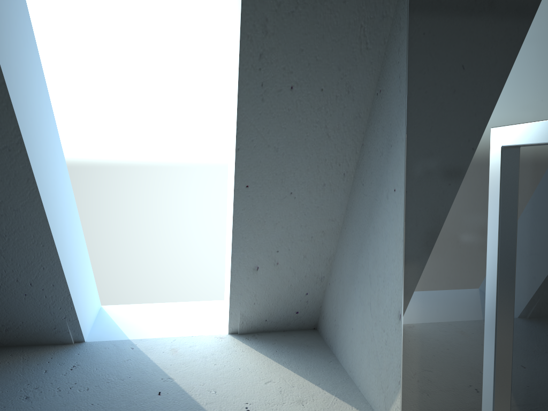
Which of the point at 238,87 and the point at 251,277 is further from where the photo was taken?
the point at 251,277

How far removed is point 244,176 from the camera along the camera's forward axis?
5.52ft

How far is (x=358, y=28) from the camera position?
1.38 m

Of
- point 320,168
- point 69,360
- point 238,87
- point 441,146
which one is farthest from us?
point 69,360

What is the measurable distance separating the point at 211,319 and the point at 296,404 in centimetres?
93

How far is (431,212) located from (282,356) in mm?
1132

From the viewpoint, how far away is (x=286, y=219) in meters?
1.85

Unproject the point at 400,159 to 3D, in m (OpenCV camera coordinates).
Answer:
(0.36, -0.13, 1.33)

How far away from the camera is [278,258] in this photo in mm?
1990

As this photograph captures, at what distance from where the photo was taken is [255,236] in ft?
6.19

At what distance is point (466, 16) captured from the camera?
0.99 metres

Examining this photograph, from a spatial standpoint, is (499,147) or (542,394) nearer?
(499,147)

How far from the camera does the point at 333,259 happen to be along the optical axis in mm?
2035

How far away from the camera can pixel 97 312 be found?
2.46m

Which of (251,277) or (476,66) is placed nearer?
(476,66)

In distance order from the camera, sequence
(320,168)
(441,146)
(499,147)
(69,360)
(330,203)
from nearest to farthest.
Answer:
(499,147)
(441,146)
(320,168)
(330,203)
(69,360)

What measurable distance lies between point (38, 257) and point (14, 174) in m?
0.40

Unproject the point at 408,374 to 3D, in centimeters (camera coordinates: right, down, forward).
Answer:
(37, 47, 130)

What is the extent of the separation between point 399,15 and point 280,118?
0.47 meters

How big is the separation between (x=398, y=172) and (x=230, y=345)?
1222 mm

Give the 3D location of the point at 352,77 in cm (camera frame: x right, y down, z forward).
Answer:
(24, -40, 148)

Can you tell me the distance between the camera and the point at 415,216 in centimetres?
125

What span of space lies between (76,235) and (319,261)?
1071 millimetres
